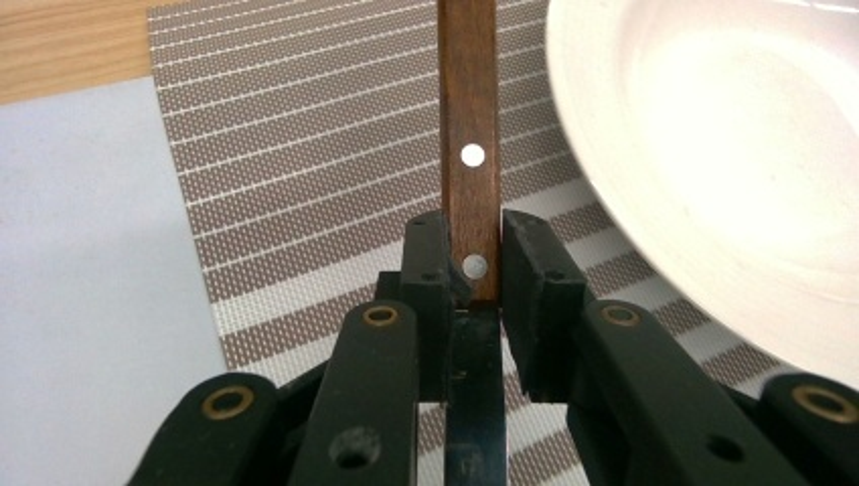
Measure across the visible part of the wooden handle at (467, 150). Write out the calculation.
Real size ~ 1.2 cm
Endpoints: (442, 151), (497, 150)
Apparent size = sqrt((497 - 442)**2 + (151 - 150)**2) = 55 px
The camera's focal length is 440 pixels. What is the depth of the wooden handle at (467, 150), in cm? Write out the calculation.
Distance from the camera = focal length * real size / apparent size = 440 * 1.2 / 55 = 9.6 cm
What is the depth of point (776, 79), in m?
0.19
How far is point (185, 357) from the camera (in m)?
0.14
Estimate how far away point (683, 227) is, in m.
0.14
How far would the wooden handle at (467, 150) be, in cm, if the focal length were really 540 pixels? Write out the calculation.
Distance from the camera = focal length * real size / apparent size = 540 * 1.2 / 55 = 11.8 cm
